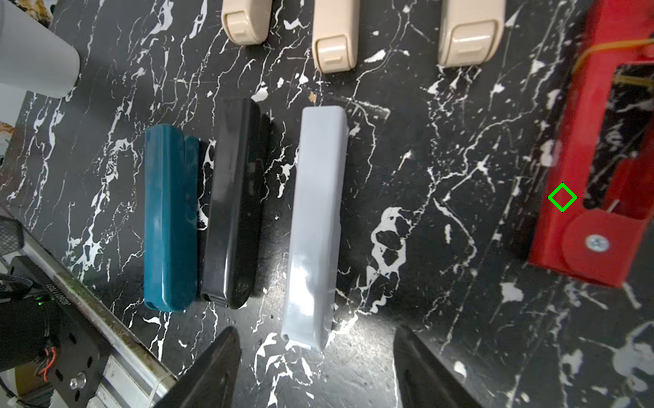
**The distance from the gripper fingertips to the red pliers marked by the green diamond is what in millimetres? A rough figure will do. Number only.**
131

